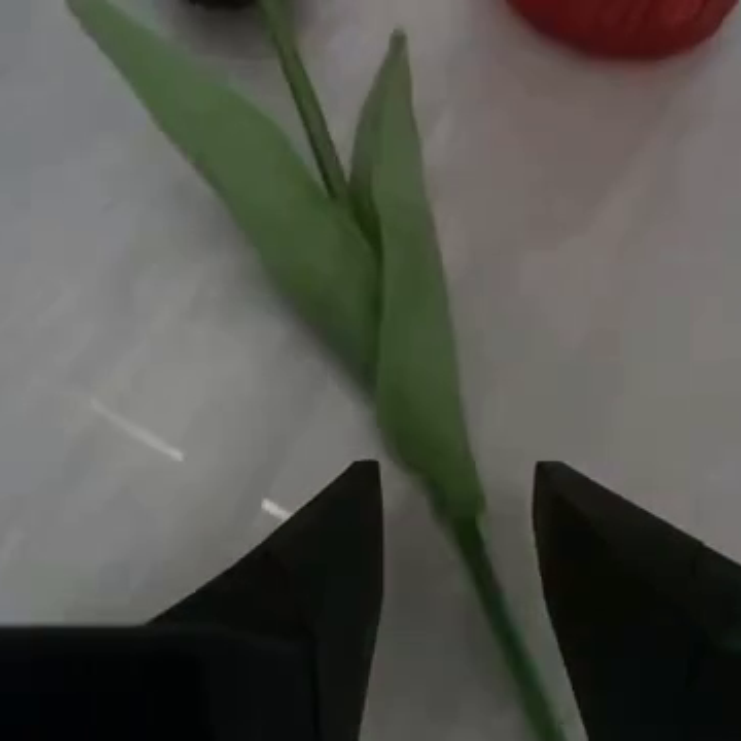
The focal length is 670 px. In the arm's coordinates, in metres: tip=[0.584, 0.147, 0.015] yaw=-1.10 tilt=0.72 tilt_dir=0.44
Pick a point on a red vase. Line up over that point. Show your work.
Red vase: pixel (632, 40)
Spot straight below the gripper: (457, 499)
Error right in the image ≈ 0.042 m
Error up in the image ≈ 0.101 m
Image right, in the arm's axes = (cos(yaw), sin(yaw)) = (cos(-1.10), sin(-1.10)) = (0.454, -0.891)
Image up, in the arm's axes = (-sin(yaw), cos(yaw)) = (0.891, 0.454)
Move = error right × image right + error up × image up = 0.042 × (0.454, -0.891) + 0.101 × (0.891, 0.454) = (0.109, 0.008) m
New position = tip + move = (0.584, 0.147) + (0.109, 0.008) = (0.693, 0.155) m
Length of the move = √(0.109² + 0.008²) = 0.109 m
Already lined up (within 0.02 m)? 0.109 ≥ 0.02, so no
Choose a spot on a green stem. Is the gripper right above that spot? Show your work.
Green stem: pixel (285, 44)
Spot straight below the gripper: (457, 499)
Error right in the image ≈ -0.036 m
Error up in the image ≈ 0.098 m
Image right, in the arm's axes = (cos(yaw), sin(yaw)) = (cos(-1.10), sin(-1.10)) = (0.454, -0.891)
Image up, in the arm's axes = (-sin(yaw), cos(yaw)) = (0.891, 0.454)
Move = error right × image right + error up × image up = -0.036 × (0.454, -0.891) + 0.098 × (0.891, 0.454) = (0.071, 0.077) m
New position = tip + move = (0.584, 0.147) + (0.071, 0.077) = (0.655, 0.224) m
Length of the move = √(0.071² + 0.077²) = 0.105 m
Lined up (within 0.02 m)? 0.105 ≥ 0.02, so no
